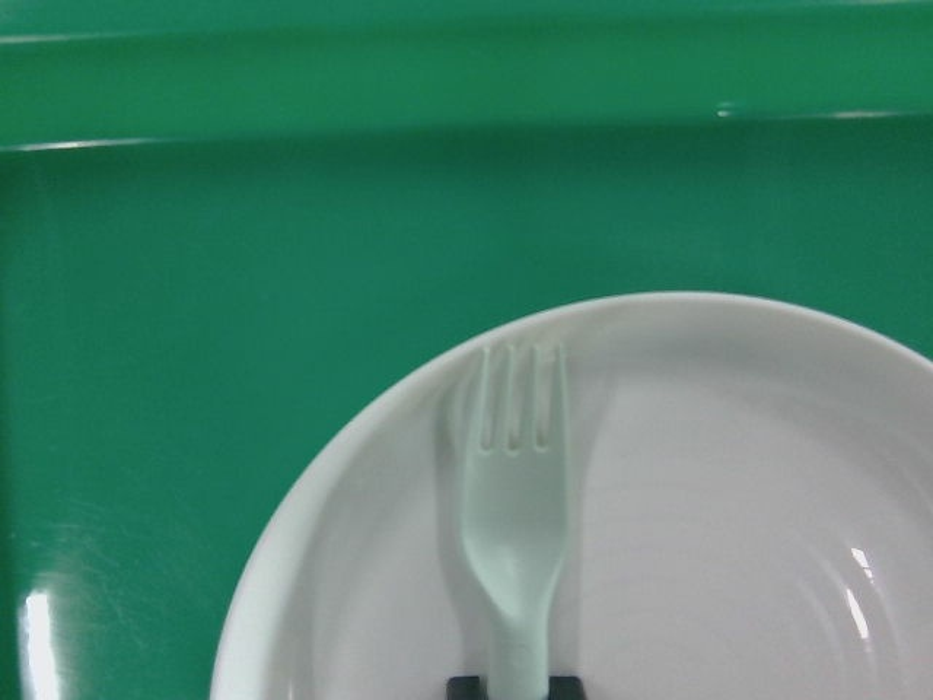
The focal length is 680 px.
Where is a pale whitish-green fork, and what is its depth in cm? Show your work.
Position in the image: (513, 480)
Edge pixels: (458, 522), (567, 522)
Apparent size = 567 − 458 = 109 px
Actual size ≈ 2.3 cm
Depth = focal length × actual size ÷ apparent size = 680 × 2.3 ÷ 109 = 14.3 cm
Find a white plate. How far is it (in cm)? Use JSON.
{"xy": [752, 562], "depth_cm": 14.8}
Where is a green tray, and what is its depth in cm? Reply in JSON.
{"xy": [264, 207], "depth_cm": 15.3}
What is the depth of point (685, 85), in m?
0.138
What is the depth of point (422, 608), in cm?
14.8
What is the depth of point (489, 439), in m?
0.144
